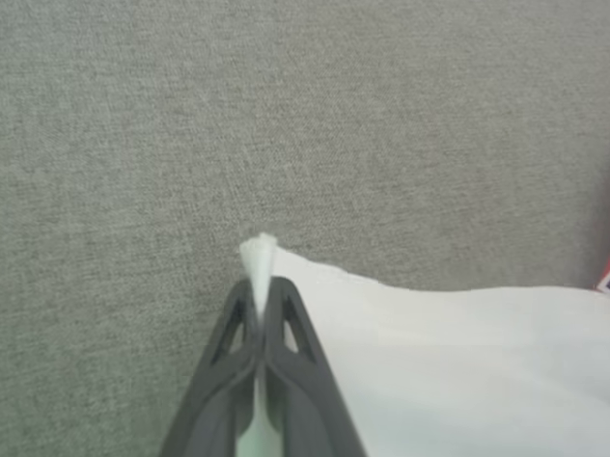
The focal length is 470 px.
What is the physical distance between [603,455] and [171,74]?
17.0 cm

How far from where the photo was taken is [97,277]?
4.70 inches

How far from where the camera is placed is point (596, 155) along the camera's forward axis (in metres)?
0.217

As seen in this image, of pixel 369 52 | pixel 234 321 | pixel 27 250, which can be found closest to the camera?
pixel 234 321

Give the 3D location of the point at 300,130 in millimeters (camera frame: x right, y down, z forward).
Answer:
(-2, -33, 168)

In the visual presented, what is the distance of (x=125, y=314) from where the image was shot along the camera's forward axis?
0.384ft

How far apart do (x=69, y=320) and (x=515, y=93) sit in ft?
0.668

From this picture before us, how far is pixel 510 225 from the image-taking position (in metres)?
0.179

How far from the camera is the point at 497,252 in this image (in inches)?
6.68

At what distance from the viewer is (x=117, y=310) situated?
0.117 m

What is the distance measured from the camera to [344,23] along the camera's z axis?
208 mm

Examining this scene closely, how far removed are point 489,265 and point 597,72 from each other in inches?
5.94

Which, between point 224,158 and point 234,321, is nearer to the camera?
point 234,321

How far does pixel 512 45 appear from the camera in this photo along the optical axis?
242 millimetres

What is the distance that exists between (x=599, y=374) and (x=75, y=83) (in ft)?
0.588

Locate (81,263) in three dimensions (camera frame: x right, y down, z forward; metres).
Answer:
(-0.059, 0.009, 0.119)

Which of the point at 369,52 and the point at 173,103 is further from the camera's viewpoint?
the point at 369,52
